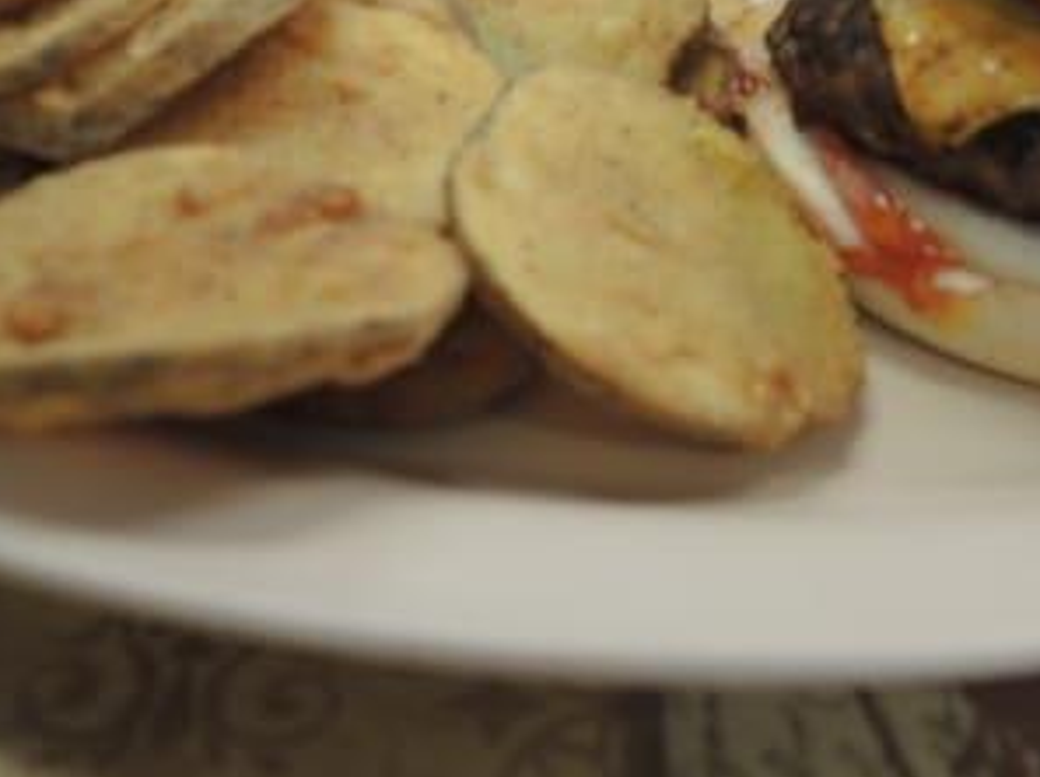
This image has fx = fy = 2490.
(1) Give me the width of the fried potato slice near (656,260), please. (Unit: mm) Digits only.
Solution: 41
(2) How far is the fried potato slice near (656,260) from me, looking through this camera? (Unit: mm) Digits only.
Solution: 344
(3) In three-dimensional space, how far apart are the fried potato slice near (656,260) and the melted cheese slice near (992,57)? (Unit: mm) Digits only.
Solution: 64
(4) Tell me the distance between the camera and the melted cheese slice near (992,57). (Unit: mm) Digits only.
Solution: 374
